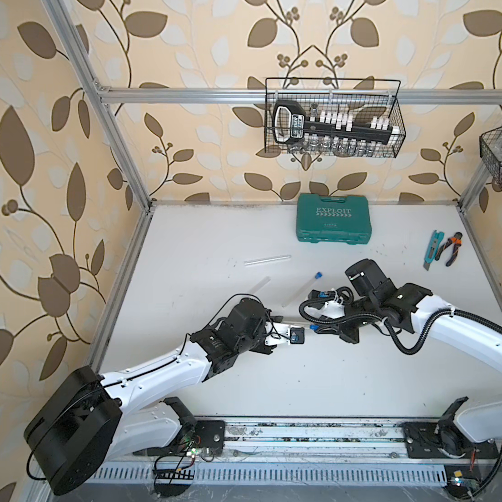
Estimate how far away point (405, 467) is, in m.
0.725
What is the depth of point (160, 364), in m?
0.526
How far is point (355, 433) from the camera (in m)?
0.768
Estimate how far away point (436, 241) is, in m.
1.108
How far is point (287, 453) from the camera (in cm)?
74.1
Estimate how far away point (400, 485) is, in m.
0.703
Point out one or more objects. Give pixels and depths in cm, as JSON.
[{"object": "teal utility knife", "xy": [435, 239], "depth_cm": 111.2}, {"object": "green plastic tool case", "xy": [352, 224], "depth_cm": 111.0}]
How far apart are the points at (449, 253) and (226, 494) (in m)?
0.899
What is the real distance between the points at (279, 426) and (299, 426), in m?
0.046
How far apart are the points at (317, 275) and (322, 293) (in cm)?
34.3
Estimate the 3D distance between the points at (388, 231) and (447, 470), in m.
0.662
